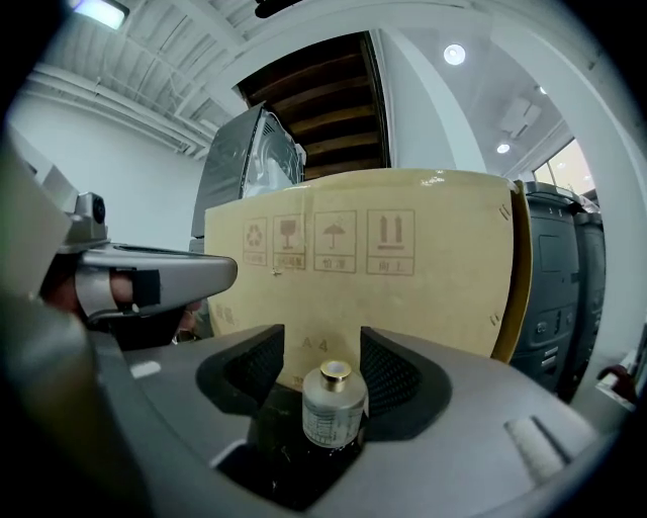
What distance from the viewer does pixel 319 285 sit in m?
0.173

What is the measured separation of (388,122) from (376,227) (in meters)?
1.724

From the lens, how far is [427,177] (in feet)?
0.427

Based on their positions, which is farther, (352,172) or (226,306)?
(226,306)

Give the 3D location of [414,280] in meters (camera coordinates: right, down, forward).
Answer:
(0.092, 0.028, 0.141)

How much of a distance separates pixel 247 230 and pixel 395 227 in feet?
0.646

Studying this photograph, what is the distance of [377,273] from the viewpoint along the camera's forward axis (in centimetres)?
15.2

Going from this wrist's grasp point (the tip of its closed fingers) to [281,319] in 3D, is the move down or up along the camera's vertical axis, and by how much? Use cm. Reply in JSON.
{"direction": "down", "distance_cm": 3.6}

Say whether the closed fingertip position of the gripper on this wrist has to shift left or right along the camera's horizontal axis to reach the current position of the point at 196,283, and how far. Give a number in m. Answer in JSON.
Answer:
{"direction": "left", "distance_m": 0.074}

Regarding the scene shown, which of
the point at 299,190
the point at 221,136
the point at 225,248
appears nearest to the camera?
the point at 299,190

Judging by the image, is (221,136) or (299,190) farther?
(221,136)

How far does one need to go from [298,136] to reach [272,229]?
5.465 ft

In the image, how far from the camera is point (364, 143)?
125.4 cm

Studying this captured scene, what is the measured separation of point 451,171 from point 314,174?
178.6cm

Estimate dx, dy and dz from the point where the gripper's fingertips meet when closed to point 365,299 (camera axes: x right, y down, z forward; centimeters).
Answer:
(5.1, -0.3, 5.1)

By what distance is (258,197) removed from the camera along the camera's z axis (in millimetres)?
200

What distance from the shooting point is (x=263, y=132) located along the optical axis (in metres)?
0.669

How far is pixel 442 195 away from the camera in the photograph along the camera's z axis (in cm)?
12.7

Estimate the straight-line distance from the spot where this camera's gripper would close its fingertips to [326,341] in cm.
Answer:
8.9

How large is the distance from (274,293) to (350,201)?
15.0cm

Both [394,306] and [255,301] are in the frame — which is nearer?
[394,306]

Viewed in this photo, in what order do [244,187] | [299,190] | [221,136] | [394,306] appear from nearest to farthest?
[394,306], [299,190], [244,187], [221,136]

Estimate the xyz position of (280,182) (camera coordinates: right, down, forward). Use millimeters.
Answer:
(-245, -396, 788)

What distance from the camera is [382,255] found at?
150 mm

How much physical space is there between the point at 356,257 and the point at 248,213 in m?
0.167

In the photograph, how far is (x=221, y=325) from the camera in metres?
0.248

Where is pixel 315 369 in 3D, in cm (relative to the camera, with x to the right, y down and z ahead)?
(-1.0, 13.0, 14.6)
